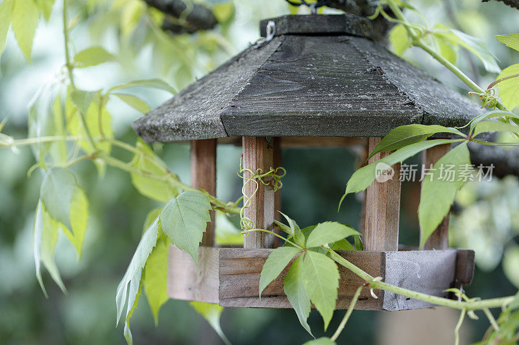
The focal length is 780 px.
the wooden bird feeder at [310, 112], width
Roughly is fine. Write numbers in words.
Ten inches.
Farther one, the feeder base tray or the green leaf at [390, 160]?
The feeder base tray.
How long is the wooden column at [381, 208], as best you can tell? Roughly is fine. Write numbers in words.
Three inches.
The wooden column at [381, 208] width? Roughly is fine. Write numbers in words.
One inch.
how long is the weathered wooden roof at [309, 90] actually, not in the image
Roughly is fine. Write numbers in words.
Ten inches.
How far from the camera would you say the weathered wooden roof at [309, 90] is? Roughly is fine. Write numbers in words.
Twenty-two inches.
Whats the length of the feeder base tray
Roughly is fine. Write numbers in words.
Nine inches.
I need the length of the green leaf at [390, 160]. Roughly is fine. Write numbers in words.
Four inches.
